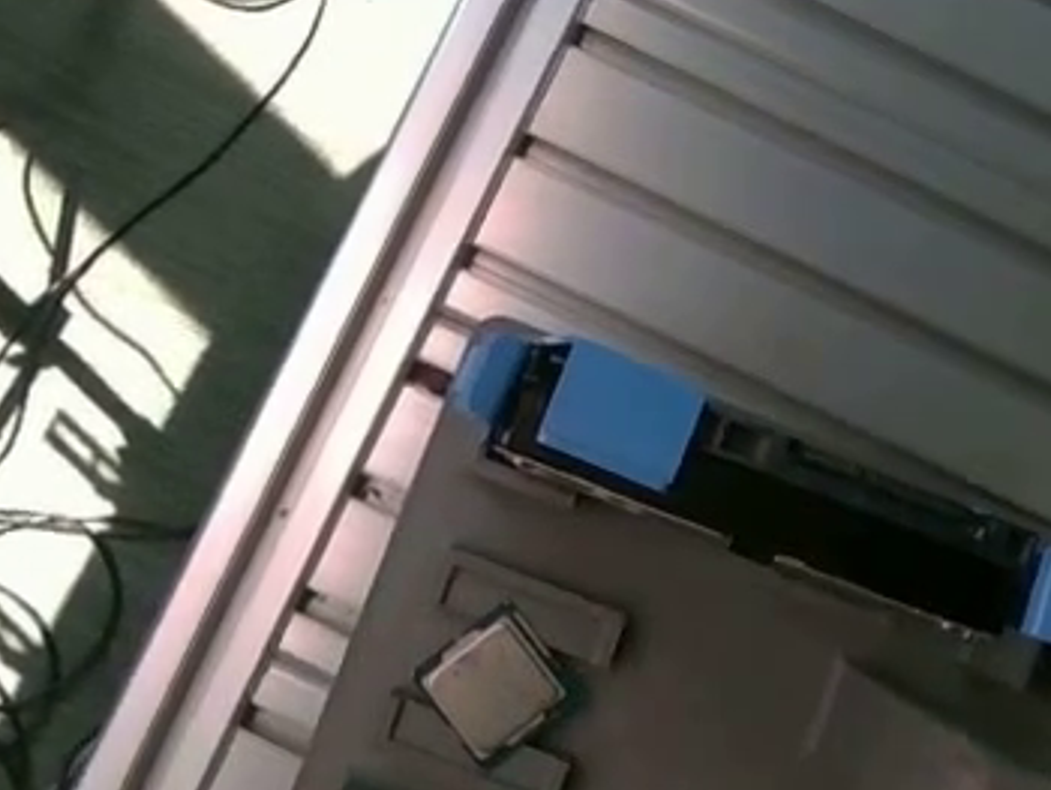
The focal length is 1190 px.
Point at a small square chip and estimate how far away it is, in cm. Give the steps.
Pixel: (493, 686)
Opposite edges: (459, 636), (532, 731)
Size in pixels = sqrt((532 - 459)^2 + (731 - 636)^2) = 120 px
Real size ≈ 3.6 cm
Depth = focal length * real size / size in pixels = 1190 * 3.6 / 120 = 35.7 cm
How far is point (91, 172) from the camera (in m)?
1.216
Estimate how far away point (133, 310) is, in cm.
121.4
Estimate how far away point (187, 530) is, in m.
1.208
